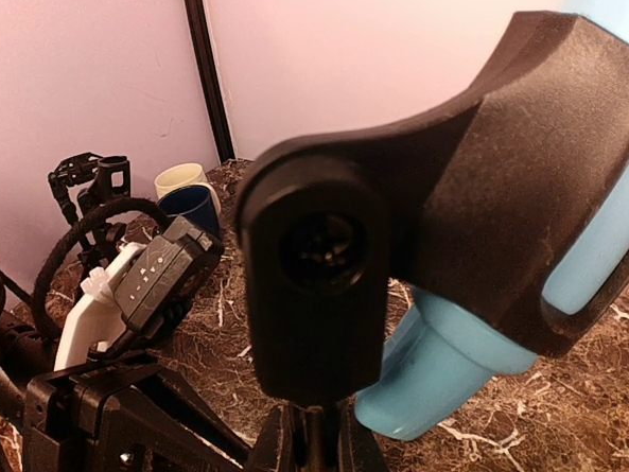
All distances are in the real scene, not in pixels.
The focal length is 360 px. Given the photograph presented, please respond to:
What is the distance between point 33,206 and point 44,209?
0.92 inches

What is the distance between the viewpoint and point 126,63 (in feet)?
2.002

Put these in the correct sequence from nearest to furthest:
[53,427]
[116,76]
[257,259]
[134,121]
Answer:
[257,259]
[53,427]
[116,76]
[134,121]

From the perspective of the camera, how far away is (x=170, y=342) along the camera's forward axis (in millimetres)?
408

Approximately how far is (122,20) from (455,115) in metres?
0.768

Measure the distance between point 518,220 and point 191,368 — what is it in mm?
391

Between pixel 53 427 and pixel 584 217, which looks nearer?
pixel 584 217

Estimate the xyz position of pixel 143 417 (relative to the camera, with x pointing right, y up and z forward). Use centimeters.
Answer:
(-6.8, -7.3, 12.3)

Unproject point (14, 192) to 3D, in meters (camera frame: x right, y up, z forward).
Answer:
(-0.531, 0.077, 0.489)

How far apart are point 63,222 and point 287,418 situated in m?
0.702

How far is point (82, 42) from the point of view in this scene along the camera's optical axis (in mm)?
517

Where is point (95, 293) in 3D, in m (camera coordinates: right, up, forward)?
(-0.098, -0.026, 0.142)

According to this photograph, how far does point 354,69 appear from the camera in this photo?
1.912 feet

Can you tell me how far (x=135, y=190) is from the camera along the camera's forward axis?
0.714m

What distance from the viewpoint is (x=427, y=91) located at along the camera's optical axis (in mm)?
531

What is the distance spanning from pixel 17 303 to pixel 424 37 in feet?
2.691

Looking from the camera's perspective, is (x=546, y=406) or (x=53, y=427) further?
(x=546, y=406)

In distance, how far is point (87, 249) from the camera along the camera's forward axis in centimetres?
47.2

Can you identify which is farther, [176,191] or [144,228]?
[144,228]

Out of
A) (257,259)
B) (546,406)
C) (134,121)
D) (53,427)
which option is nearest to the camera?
(257,259)

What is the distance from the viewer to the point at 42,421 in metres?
0.097

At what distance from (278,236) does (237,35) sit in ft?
2.542

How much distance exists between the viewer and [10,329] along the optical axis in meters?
0.142
